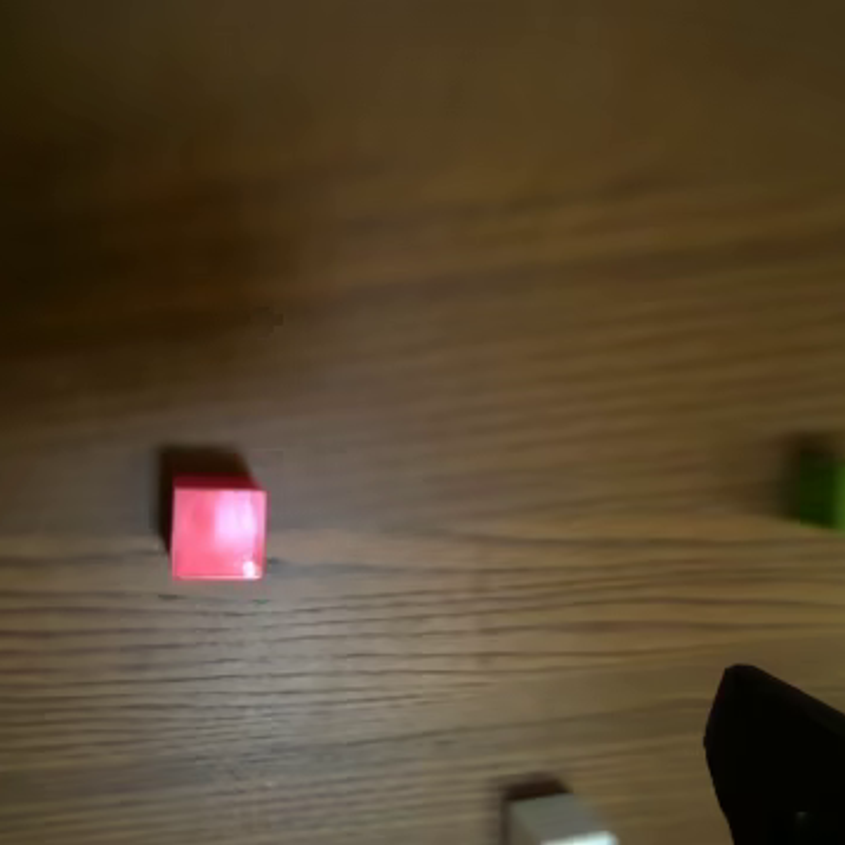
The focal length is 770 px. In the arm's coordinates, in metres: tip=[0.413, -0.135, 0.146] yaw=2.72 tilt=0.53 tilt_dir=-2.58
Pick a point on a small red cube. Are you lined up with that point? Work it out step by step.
Small red cube: at (218, 529)
Spot straight below the gripper: (224, 533)
Error right in the image ≈ -0.002 m
Error up in the image ≈ 0.001 m
Image right, in the arm's axes = (cos(yaw), sin(yaw)) = (cos(2.72), sin(2.72)) = (-0.912, 0.409)
Image up, in the arm's axes = (-sin(yaw), cos(yaw)) = (-0.409, -0.912)
Move = error right · image right + error up · image up = -0.002 · (-0.912, 0.409) + 0.001 · (-0.409, -0.912) = (0.001, -0.002) m
New position = tip + move = (0.413, -0.135) + (0.001, -0.002) = (0.414, -0.137) m
Distance to move = √(0.001² + (-0.002)²) = 0.002 m
Lined up (within 0.02 m)? 0.002 < 0.02, so yes
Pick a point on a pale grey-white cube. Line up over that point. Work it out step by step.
Pale grey-white cube: at (560, 813)
Spot straight below the gripper: (224, 533)
Error right in the image ≈ 0.120 m
Error up in the image ≈ -0.106 m
Image right, in the arm's axes = (cos(yaw), sin(yaw)) = (cos(2.72), sin(2.72)) = (-0.912, 0.409)
Image up, in the arm's axes = (-sin(yaw), cos(yaw)) = (-0.409, -0.912)
Move = error right · image right + error up · image up = 0.120 · (-0.912, 0.409) + (-0.106) · (-0.409, -0.912) = (-0.066, 0.146) m
New position = tip + move = (0.413, -0.135) + (-0.066, 0.146) = (0.347, 0.011) m
Distance to move = √((-0.066)² + 0.146²) = 0.160 m
Already lined up (within 0.02 m)? 0.160 ≥ 0.02, so no
